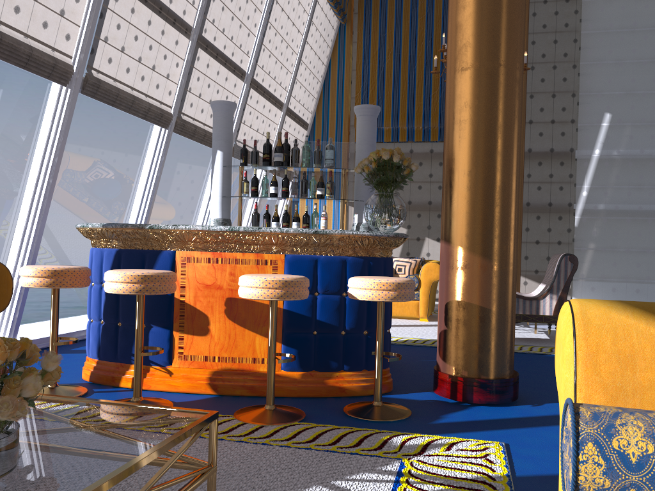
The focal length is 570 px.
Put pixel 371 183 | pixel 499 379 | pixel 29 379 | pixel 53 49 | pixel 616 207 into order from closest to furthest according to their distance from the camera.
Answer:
pixel 29 379 → pixel 499 379 → pixel 371 183 → pixel 53 49 → pixel 616 207

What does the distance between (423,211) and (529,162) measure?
195 cm

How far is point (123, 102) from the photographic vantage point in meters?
5.12

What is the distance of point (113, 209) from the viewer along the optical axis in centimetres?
2627

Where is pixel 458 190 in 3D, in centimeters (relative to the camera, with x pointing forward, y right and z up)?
(360, 75, 39)

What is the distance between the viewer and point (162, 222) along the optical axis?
2820 cm

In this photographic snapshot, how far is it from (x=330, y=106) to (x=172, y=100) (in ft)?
15.5

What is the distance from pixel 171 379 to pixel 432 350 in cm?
273

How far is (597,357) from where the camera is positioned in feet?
4.11

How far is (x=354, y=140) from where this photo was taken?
1017 cm

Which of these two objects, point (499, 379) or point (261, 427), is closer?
point (261, 427)

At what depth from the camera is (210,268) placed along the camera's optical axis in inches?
142

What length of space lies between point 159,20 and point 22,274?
3082 mm

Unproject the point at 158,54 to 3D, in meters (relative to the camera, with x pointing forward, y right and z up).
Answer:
(5.47, -1.75, 1.91)

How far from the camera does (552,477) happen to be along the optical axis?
7.92 feet

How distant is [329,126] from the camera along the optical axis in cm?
1025

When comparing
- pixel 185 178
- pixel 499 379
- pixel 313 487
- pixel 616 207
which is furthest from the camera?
pixel 185 178

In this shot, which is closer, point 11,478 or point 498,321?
point 11,478

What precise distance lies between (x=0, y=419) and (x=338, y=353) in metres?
2.43

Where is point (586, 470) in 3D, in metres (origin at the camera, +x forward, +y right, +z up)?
(1.05, 0.46, -0.41)

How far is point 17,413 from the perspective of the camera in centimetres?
137

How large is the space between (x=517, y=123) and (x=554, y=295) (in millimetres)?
3002

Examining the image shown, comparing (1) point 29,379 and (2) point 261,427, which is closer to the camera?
(1) point 29,379
